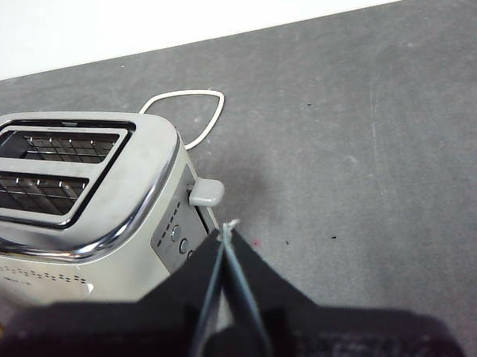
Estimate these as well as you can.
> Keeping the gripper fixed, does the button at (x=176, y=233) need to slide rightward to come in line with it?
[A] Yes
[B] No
A
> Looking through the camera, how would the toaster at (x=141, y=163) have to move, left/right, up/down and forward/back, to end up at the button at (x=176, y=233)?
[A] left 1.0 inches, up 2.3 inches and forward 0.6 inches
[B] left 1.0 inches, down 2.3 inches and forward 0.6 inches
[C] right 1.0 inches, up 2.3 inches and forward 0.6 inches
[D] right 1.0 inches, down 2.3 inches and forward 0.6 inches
D
